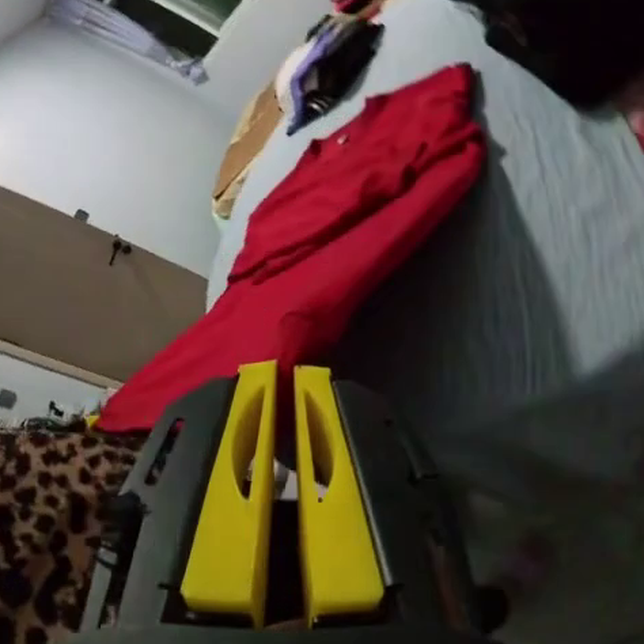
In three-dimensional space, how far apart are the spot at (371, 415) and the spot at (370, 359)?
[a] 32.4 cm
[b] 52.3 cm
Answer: a
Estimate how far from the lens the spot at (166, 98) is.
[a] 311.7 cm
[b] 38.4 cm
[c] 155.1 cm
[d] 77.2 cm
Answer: a
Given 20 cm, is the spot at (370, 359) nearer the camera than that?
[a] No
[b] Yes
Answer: a
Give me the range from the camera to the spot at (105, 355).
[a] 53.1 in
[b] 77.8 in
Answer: b
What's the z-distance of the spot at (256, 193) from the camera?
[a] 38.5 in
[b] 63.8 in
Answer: a
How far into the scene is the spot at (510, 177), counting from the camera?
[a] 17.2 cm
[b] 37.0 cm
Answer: b
